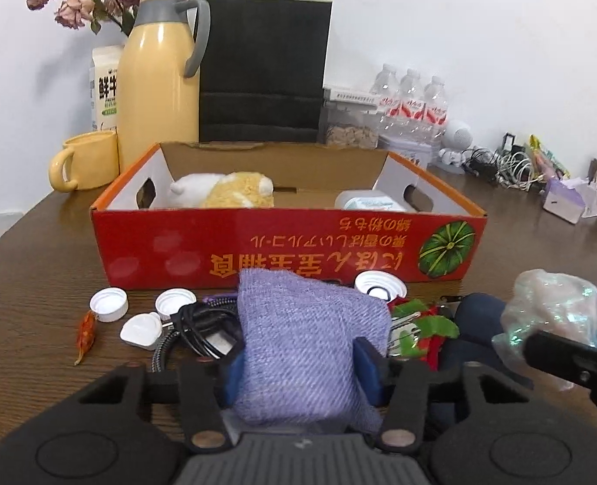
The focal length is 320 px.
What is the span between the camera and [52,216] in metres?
0.339

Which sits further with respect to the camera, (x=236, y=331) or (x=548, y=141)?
(x=548, y=141)

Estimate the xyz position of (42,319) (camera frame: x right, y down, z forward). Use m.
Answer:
(-0.199, 0.055, 0.188)

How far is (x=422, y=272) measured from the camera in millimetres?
272

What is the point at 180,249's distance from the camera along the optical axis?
218mm

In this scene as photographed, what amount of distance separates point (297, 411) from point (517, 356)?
0.109m

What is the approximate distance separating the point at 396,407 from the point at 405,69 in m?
0.769

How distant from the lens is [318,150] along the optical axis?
0.426 m

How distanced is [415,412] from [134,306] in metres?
0.212

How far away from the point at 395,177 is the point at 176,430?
1.271ft

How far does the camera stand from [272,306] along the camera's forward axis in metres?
0.154

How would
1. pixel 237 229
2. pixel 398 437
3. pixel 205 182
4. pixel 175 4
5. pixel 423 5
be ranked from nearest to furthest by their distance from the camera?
pixel 398 437, pixel 237 229, pixel 205 182, pixel 175 4, pixel 423 5

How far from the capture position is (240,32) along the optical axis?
1.642ft

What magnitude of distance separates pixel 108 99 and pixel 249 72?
0.854 feet

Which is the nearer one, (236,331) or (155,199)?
(236,331)

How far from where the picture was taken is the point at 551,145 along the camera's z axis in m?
0.763

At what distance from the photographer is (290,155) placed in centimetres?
42.4

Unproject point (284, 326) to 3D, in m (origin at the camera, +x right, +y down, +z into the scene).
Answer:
(-0.007, 0.038, 0.143)

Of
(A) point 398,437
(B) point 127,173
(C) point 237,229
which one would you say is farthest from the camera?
(B) point 127,173

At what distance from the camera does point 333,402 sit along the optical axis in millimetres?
118

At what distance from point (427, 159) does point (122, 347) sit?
0.642 metres

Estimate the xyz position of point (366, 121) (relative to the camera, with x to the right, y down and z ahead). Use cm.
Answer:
(12.9, -23.4, 58.8)

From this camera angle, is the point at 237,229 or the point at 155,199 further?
the point at 155,199
